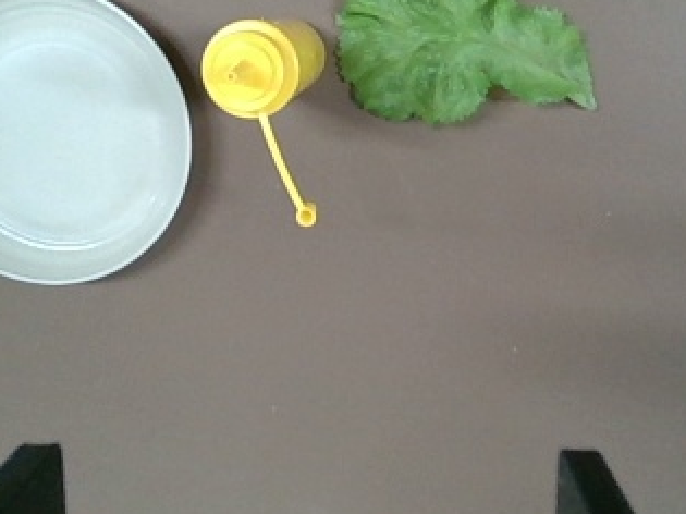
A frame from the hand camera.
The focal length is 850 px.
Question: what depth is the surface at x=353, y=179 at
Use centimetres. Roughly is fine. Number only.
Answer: 55

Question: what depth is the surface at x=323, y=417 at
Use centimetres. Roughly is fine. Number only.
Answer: 61

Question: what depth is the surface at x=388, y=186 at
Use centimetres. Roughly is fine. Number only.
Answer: 55

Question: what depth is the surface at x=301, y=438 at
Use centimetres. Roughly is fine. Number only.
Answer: 61

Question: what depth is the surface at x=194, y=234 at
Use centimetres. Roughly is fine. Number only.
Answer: 58

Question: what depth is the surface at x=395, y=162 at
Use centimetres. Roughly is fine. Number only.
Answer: 55

